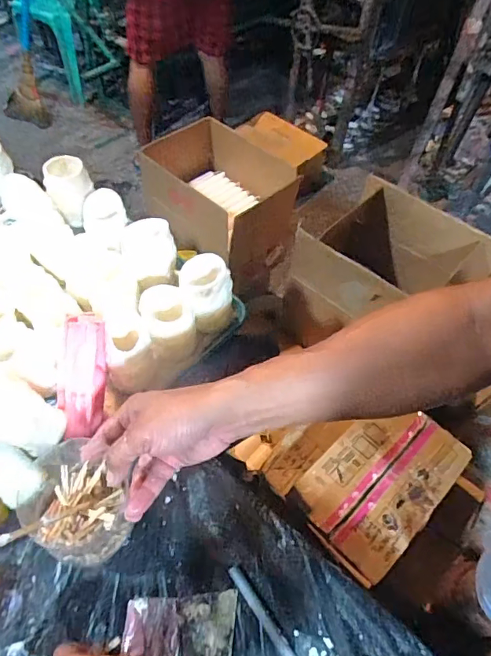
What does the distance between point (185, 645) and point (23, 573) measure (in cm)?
17.8

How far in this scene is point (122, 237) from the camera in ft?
2.187

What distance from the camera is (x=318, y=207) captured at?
1.866 m

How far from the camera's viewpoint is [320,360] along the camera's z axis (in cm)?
40.1

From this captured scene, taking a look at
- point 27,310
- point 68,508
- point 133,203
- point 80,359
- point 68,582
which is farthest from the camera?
point 133,203

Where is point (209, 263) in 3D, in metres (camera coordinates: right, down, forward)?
(-0.050, -0.089, 0.630)

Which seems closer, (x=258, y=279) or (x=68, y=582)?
(x=68, y=582)

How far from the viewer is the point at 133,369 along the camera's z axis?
21.82 inches

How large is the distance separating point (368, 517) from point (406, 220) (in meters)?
0.761

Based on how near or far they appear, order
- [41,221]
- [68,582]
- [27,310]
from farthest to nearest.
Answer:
[41,221] → [27,310] → [68,582]

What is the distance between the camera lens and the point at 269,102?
252.4cm

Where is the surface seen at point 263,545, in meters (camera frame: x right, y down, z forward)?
(0.018, 0.229, 0.483)

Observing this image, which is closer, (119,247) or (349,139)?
(119,247)

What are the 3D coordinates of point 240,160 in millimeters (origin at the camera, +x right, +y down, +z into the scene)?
(-18, -498, 1364)

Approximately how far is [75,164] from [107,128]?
5.082ft

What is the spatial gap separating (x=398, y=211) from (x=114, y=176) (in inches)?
48.52

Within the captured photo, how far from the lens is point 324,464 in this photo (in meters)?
0.942

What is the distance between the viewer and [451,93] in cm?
138.8

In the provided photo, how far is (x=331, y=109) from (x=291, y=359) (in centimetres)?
203.1

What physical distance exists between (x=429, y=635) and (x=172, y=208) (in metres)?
1.181

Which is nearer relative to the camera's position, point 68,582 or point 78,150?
point 68,582

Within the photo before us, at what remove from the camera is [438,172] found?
1.455 meters

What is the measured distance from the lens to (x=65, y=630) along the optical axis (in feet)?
1.425
